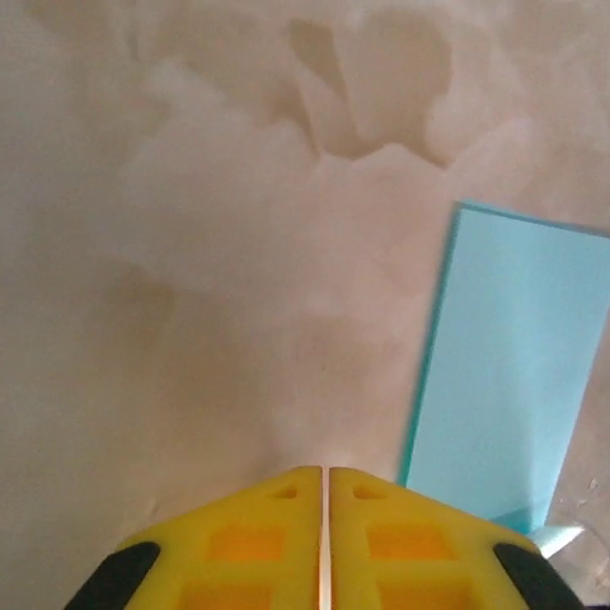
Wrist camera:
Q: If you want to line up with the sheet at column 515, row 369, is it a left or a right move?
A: right
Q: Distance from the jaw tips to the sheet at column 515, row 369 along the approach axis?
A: ~5.9 cm
